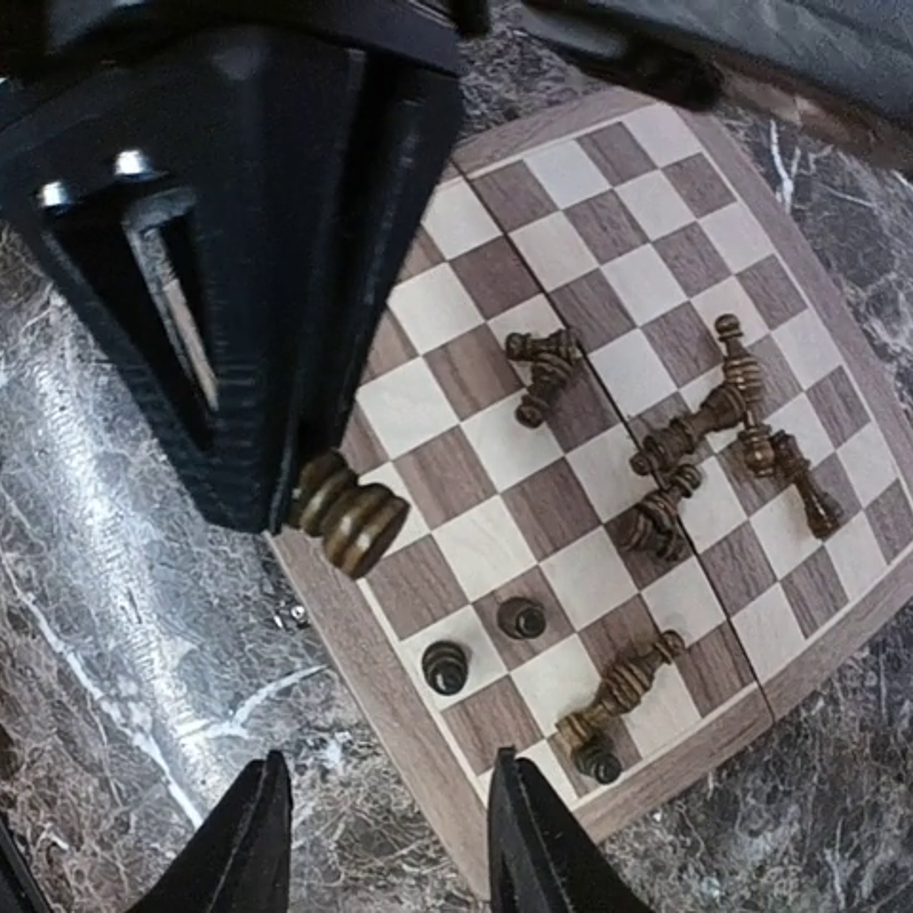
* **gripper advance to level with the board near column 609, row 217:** 22 centimetres
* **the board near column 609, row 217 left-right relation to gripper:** right
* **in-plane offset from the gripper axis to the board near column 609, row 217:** right 10 centimetres and up 7 centimetres
